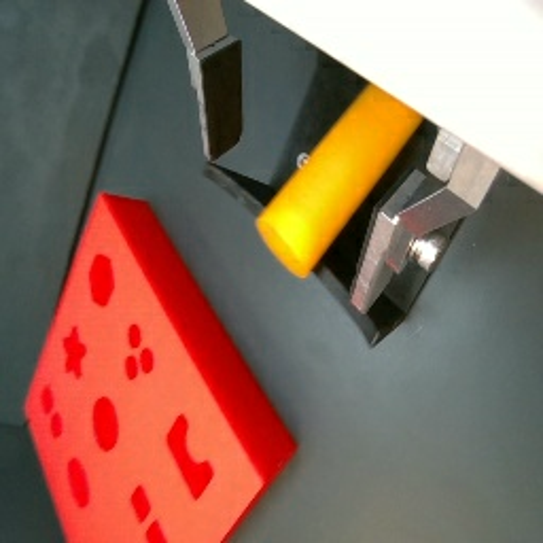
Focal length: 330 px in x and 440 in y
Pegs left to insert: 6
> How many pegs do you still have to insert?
6 pegs
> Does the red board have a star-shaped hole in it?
Yes, the red board has a star-shaped hole.
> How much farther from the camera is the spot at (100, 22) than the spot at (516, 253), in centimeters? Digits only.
14.7
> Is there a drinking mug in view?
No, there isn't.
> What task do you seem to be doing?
Inserting a peg into a shape board
